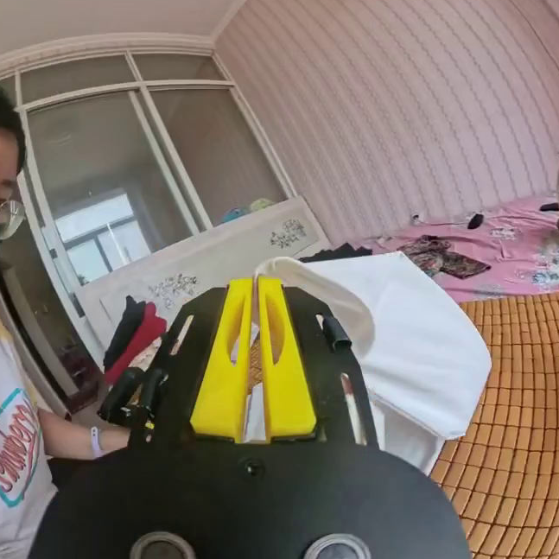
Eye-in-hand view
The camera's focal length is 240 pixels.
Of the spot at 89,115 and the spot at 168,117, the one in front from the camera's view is the spot at 89,115.
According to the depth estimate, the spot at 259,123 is 6 ft from the camera.
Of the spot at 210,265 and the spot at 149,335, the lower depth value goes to the spot at 149,335.
